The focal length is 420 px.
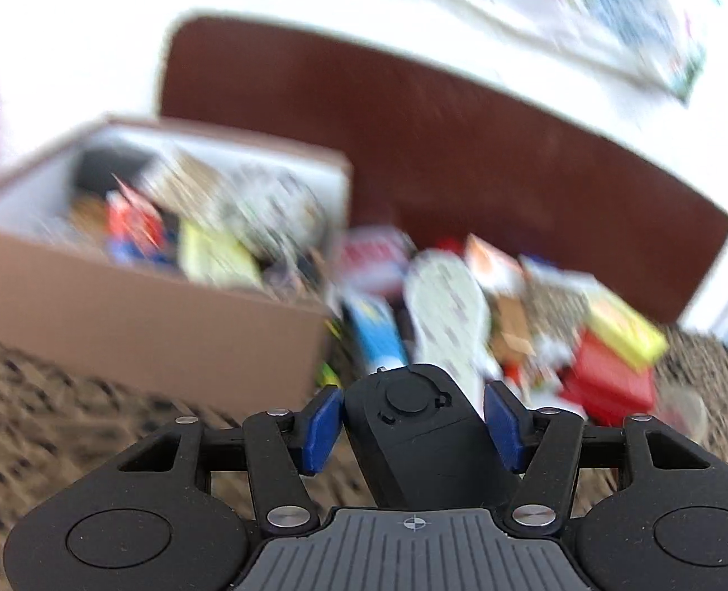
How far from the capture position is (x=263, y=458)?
81 mm

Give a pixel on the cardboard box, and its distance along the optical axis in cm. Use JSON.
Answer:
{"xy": [131, 318], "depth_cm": 22.9}

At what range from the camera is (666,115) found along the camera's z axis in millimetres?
424

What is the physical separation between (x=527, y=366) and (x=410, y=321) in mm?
120

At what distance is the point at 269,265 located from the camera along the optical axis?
345 mm

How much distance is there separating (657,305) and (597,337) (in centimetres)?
30.0

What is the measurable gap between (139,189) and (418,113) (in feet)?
0.953

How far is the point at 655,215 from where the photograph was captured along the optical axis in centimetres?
48.0

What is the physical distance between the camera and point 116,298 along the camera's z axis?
0.219m

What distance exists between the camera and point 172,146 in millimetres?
413

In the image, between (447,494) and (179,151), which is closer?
(447,494)

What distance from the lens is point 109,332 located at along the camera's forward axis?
0.238 m

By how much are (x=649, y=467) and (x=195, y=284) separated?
214 millimetres

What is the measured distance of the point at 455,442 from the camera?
0.402 ft

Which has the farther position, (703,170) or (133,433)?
(703,170)

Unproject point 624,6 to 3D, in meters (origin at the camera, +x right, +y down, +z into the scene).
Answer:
(0.272, -0.319, 0.305)

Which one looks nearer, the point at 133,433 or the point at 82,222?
the point at 133,433

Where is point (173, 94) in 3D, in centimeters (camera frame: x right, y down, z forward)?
(-21.7, -22.0, 39.0)
